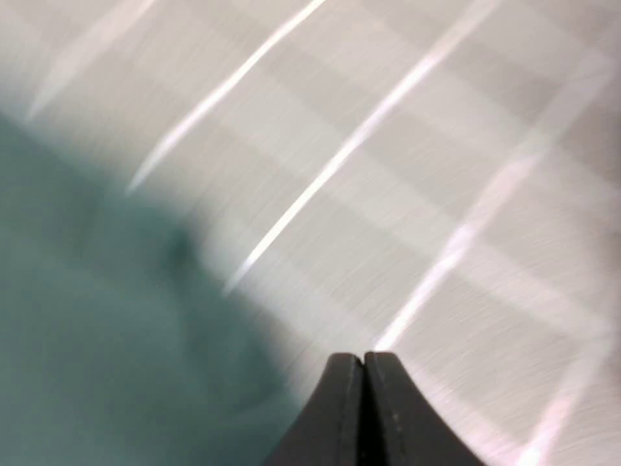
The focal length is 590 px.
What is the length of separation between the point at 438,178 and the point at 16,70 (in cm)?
14.6

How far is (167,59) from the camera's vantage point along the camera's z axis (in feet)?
0.67

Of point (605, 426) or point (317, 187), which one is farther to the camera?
point (317, 187)

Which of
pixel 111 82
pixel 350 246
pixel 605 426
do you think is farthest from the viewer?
pixel 111 82

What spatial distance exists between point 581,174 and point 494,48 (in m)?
0.05

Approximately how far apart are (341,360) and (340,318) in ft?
0.17

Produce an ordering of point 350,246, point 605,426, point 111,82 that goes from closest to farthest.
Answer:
point 605,426
point 350,246
point 111,82

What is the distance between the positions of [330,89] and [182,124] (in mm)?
49

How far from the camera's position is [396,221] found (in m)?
0.17

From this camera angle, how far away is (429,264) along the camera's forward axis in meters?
0.16

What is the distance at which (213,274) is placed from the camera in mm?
172

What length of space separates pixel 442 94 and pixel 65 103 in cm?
12.3

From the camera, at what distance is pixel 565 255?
15.8cm

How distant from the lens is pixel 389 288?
163mm

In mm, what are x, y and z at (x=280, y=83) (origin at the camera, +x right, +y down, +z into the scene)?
(-10, -49, 195)

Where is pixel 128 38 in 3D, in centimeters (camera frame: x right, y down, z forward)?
(-6.2, -6.7, 20.8)

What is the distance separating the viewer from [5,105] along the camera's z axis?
202 mm

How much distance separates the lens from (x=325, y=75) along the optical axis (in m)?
0.20

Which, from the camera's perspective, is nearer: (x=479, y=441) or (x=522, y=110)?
(x=479, y=441)

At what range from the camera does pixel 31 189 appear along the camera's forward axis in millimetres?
192

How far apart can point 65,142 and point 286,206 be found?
75 mm

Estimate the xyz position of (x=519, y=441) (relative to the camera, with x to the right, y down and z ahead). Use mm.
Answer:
(52, 52, 143)

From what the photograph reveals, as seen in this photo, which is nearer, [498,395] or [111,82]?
[498,395]
